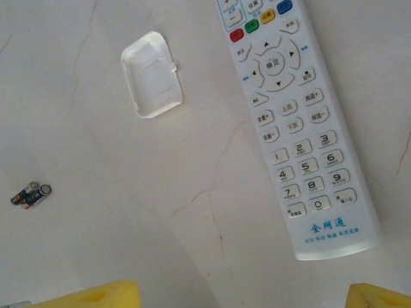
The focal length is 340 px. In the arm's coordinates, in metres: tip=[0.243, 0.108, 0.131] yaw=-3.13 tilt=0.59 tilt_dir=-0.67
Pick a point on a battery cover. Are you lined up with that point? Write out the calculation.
Battery cover: at (151, 85)
Spot straight below the gripper: (326, 224)
Gap right in the picture ≈ -0.138 m
Gap up in the picture ≈ 0.085 m
Picture right, in the arm's axes = (cos(yaw), sin(yaw)) = (cos(-3.13), sin(-3.13)) = (-1.000, -0.012)
Picture up, in the arm's axes = (-sin(yaw), cos(yaw)) = (0.012, -1.000)
Move = gap right * picture right + gap up * picture up = -0.138 * (-1.000, -0.012) + 0.085 * (0.012, -1.000) = (0.139, -0.083) m
New position = tip + move = (0.243, 0.108) + (0.139, -0.083) = (0.382, 0.025) m
Distance to move = sqrt(0.139^2 + (-0.083)^2) = 0.162 m
Lined up (within 0.02 m)? 0.162 >= 0.02, so no
